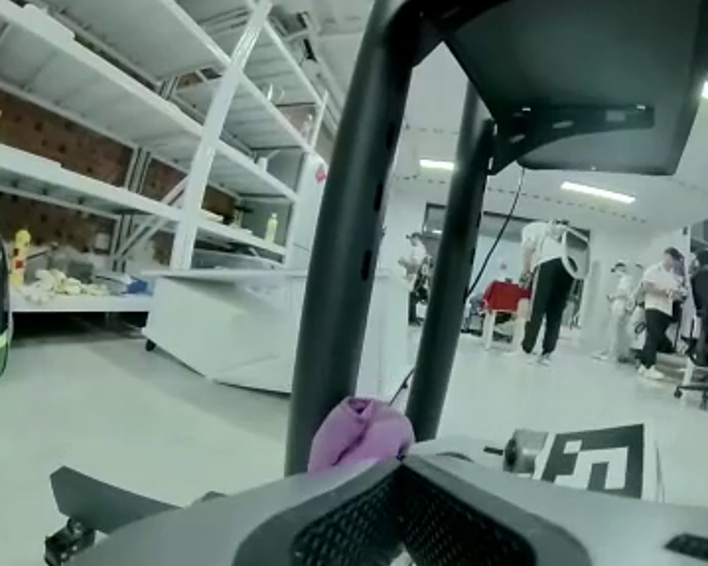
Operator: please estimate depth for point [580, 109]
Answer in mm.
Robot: Point [580, 109] sits about 281mm away.
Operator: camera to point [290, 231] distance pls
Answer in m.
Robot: Approximately 2.401m.
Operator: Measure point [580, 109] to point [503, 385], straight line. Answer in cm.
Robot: Just about 151.2cm.
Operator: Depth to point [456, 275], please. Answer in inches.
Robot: Its depth is about 14.3in.
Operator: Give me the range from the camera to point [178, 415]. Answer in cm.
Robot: It's about 65.4cm away.
